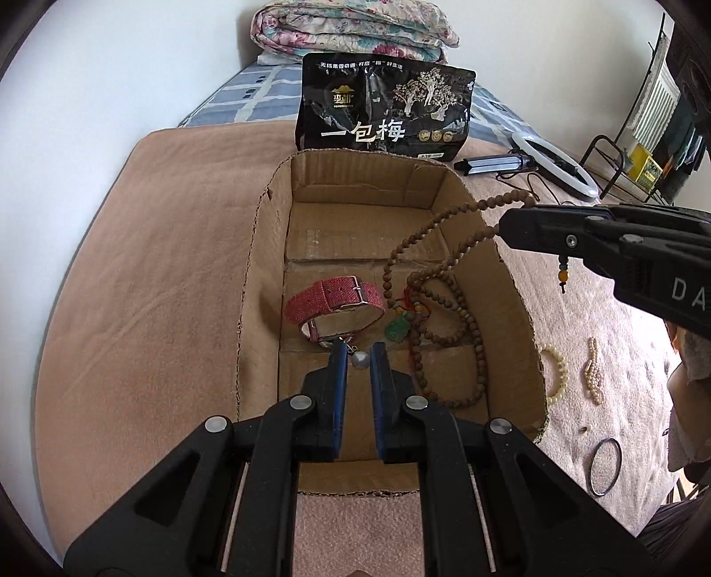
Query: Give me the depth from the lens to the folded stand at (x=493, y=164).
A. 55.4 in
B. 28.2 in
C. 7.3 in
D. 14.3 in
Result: D. 14.3 in
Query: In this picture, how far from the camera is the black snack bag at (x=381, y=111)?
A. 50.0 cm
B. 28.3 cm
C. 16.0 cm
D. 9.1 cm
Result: B. 28.3 cm
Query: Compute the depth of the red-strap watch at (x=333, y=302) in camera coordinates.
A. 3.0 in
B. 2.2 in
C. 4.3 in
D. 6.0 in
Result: D. 6.0 in
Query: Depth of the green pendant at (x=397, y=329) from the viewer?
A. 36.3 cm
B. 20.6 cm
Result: B. 20.6 cm
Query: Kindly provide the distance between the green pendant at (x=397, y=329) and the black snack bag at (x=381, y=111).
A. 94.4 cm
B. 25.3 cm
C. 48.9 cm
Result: B. 25.3 cm
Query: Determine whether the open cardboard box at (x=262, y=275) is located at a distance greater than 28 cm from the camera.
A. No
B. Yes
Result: A. No
